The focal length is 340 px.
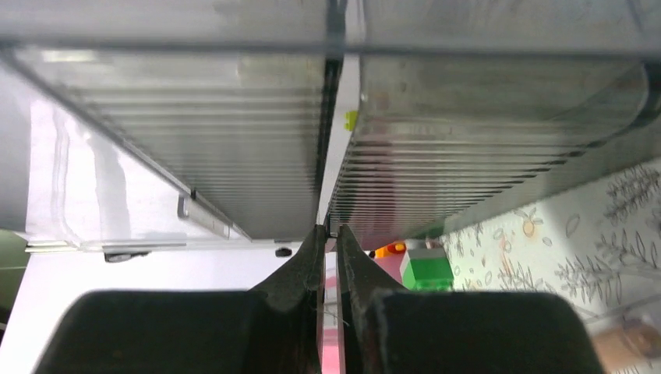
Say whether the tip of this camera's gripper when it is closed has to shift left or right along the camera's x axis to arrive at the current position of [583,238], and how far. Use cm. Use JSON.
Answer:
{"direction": "right", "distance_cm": 10.6}

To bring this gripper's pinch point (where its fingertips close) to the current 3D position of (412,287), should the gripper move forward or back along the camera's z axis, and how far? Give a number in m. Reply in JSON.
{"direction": "forward", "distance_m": 0.120}

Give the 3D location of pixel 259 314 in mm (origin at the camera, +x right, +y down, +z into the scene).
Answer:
(-7, 12, 33)

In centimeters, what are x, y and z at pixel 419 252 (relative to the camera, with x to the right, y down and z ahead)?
(7.1, 5.1, 28.0)

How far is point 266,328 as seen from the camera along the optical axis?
0.04 metres

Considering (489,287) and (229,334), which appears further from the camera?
(489,287)

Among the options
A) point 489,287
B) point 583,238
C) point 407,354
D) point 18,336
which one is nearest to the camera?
point 407,354

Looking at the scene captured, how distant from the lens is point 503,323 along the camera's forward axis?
0.104ft

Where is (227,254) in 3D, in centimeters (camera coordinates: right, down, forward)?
(-32.7, 19.7, 104.2)

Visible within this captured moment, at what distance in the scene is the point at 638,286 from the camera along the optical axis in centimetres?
11.7

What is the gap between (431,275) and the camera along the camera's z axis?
265 mm

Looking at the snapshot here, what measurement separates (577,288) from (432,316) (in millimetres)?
150

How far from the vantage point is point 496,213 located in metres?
0.19

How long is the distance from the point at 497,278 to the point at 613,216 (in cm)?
8.9

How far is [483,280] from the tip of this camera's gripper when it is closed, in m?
0.13

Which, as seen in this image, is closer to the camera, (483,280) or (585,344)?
(585,344)

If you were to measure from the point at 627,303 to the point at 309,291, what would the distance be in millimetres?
122

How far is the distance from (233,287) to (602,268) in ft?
3.22

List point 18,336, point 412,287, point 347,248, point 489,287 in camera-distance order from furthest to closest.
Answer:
point 18,336
point 412,287
point 489,287
point 347,248

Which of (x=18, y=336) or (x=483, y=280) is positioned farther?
(x=18, y=336)

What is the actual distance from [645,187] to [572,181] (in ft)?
0.08

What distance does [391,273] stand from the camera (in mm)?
311

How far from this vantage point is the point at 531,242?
0.564 ft

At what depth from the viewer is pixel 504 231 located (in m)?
0.20

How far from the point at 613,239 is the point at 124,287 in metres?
1.14

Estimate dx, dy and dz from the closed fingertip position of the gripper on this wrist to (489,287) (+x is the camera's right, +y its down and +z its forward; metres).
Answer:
(0.100, 0.043, 0.064)

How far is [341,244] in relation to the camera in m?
0.12
